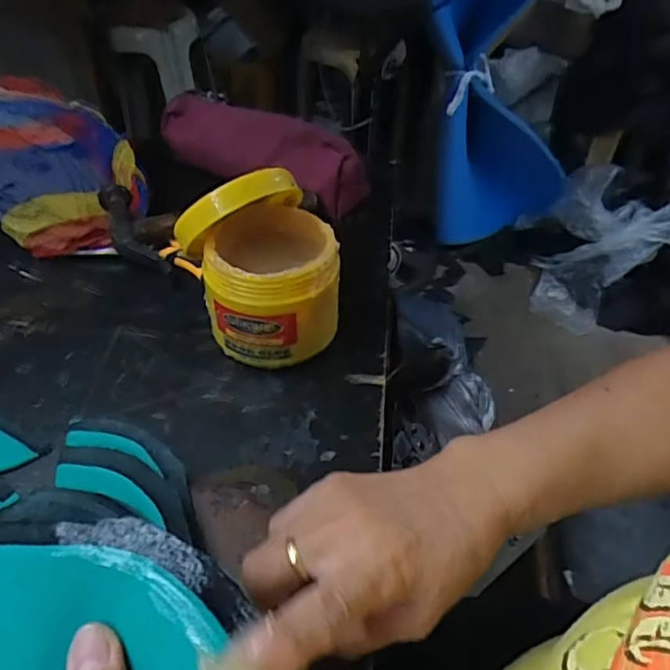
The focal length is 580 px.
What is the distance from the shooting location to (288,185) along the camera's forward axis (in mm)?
404

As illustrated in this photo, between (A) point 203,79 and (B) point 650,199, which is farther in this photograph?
(A) point 203,79

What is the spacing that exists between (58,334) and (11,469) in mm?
120

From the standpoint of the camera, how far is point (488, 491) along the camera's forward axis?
0.953 feet

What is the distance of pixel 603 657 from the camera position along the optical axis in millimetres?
243

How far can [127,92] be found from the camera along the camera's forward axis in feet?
5.944

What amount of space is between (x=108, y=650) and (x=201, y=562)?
0.041 metres

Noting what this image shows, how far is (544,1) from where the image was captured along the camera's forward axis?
161.0 centimetres

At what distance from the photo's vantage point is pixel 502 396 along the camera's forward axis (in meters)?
1.353

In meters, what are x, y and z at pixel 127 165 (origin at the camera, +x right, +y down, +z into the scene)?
(-0.200, -0.163, 0.561)

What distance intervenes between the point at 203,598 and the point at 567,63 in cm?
174.2

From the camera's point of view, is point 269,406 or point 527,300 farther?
point 527,300

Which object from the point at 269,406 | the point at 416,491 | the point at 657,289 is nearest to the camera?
the point at 416,491

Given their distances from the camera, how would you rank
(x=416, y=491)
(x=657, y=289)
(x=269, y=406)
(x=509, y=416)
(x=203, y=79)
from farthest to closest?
1. (x=203, y=79)
2. (x=657, y=289)
3. (x=509, y=416)
4. (x=269, y=406)
5. (x=416, y=491)

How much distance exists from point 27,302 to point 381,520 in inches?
14.47

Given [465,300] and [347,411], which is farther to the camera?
[465,300]

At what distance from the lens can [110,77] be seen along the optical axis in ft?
5.806

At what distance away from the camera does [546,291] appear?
1.598 meters

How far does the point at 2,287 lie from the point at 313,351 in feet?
0.897

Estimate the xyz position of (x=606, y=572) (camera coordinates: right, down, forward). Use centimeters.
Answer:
(26.0, 22.7, 55.7)

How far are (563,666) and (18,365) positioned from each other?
400 mm

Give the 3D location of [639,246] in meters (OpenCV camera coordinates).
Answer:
(0.781, -0.226, 1.496)

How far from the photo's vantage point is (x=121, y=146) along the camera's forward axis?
0.568 meters
